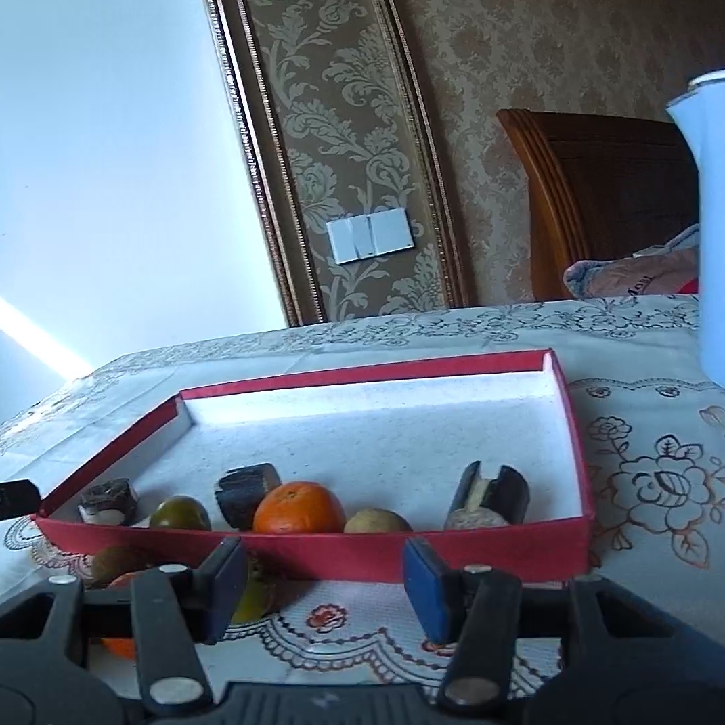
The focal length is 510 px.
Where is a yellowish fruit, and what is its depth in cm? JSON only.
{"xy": [377, 521], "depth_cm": 21.4}
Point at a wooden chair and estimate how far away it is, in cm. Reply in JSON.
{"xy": [597, 191], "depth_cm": 103.6}
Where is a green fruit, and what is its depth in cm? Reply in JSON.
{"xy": [181, 514], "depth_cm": 26.0}
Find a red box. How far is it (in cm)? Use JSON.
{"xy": [509, 543], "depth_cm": 18.0}
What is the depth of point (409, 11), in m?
0.887
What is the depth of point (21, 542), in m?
0.324
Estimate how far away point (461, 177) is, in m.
1.058
